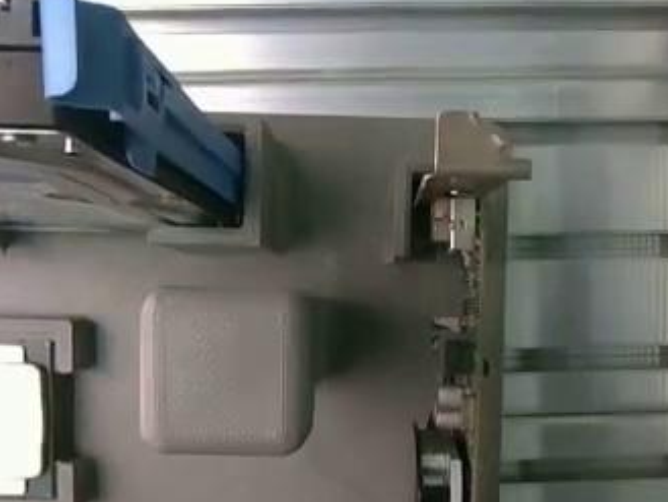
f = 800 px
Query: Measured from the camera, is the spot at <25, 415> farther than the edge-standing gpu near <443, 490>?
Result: yes
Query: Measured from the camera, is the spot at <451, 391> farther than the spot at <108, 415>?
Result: no
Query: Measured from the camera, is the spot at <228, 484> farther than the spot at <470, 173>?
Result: yes
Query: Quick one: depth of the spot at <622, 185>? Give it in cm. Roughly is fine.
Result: 28 centimetres
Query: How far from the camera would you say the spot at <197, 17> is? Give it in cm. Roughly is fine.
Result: 29 centimetres
